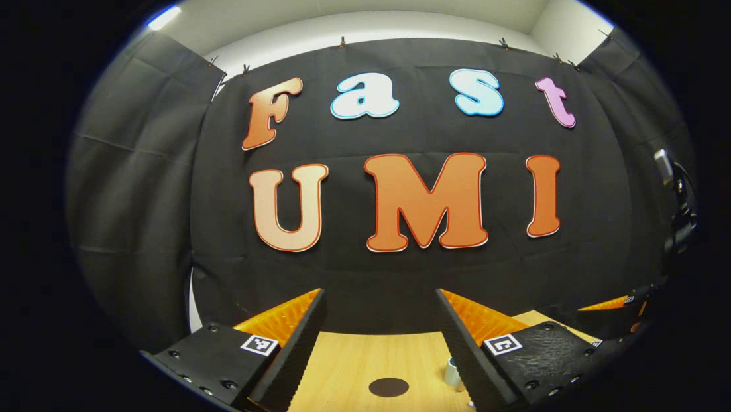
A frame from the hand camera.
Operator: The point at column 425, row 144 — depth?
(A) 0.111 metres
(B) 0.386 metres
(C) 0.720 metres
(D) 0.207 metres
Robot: C
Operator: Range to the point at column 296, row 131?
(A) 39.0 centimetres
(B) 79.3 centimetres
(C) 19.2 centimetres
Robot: B
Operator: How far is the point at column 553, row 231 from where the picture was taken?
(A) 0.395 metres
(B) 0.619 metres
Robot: B
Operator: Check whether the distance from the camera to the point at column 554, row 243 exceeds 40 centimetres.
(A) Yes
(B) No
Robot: A
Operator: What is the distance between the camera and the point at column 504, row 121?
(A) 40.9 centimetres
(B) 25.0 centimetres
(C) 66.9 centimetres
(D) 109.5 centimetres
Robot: C
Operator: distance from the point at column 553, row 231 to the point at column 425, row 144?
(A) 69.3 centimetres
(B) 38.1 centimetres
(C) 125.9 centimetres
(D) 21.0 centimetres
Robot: A
